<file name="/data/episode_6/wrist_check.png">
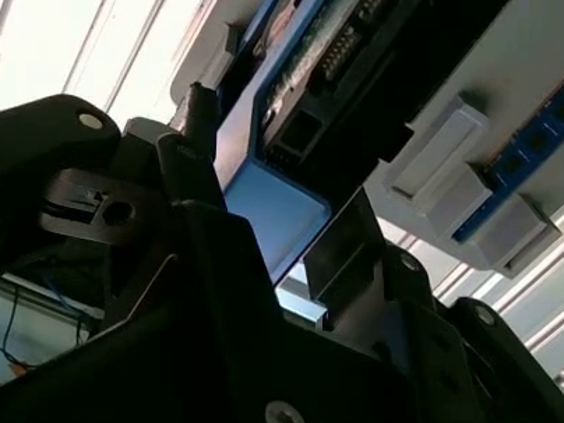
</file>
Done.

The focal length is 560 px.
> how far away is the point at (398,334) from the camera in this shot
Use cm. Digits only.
10.0
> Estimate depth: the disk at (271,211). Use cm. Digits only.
12.0
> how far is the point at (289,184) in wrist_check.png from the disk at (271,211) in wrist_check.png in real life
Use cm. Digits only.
0.8
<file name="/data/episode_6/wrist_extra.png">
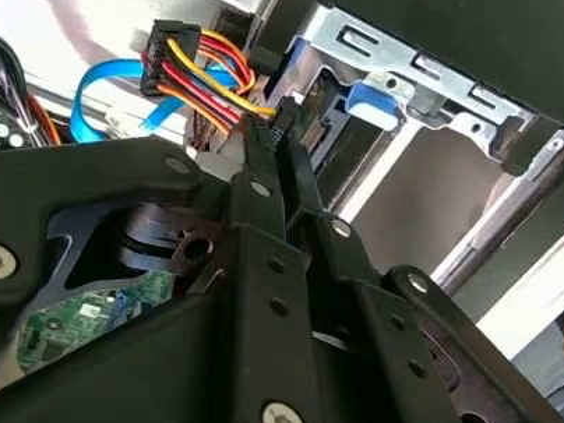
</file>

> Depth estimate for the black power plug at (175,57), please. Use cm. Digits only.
17.0
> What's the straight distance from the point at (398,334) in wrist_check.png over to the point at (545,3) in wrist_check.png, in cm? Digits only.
20.5
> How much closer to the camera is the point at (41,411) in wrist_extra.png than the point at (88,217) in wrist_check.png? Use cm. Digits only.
4.1
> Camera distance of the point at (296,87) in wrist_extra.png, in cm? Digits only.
19.3
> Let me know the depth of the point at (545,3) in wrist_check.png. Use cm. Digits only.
24.5
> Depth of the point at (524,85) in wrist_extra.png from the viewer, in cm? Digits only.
16.7
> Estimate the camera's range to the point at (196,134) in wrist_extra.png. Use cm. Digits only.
27.9
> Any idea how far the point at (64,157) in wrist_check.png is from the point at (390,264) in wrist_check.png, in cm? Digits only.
7.1
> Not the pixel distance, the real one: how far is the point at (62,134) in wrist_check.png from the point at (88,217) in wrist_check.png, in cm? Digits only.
1.6
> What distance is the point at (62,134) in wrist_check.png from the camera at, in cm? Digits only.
9.8
